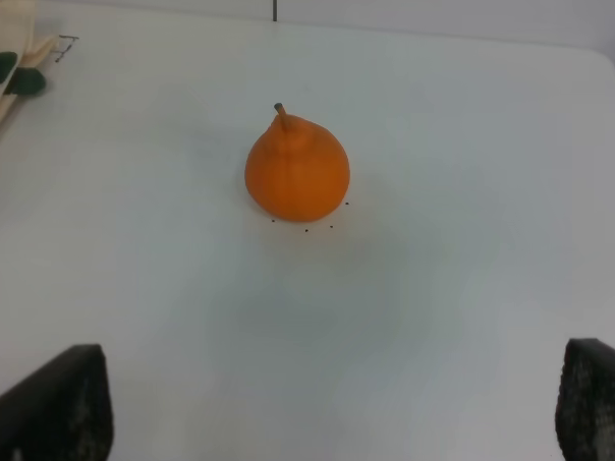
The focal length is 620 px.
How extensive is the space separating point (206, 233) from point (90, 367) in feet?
1.261

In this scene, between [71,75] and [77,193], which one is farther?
[71,75]

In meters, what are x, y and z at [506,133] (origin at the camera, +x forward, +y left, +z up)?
(0.573, -0.184, 0.089)

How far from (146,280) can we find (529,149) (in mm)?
352

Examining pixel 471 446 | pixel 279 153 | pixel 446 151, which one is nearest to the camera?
pixel 471 446

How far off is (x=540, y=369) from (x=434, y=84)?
1.042ft

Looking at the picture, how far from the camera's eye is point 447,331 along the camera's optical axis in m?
0.433

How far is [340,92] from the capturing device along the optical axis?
0.612 metres

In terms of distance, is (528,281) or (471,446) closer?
(471,446)

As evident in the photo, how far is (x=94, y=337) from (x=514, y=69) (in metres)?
0.480

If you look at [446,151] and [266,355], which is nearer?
[266,355]

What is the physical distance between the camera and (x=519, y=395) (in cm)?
40.2

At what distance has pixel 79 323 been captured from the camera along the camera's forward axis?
43.3 centimetres

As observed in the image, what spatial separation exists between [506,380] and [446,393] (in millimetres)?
42

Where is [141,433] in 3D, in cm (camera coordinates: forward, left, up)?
(38.2, 10.1, -12.3)

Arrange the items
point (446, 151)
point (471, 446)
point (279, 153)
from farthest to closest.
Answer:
point (446, 151) > point (279, 153) > point (471, 446)

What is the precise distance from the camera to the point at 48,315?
43.6 centimetres

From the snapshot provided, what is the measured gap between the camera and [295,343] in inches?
16.73

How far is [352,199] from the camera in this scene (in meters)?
0.516

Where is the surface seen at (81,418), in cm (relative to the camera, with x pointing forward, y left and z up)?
(10.5, 3.8, -3.1)

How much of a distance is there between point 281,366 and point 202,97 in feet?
0.994

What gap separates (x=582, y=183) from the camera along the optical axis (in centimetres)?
53.1

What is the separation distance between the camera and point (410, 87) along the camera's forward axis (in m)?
0.619
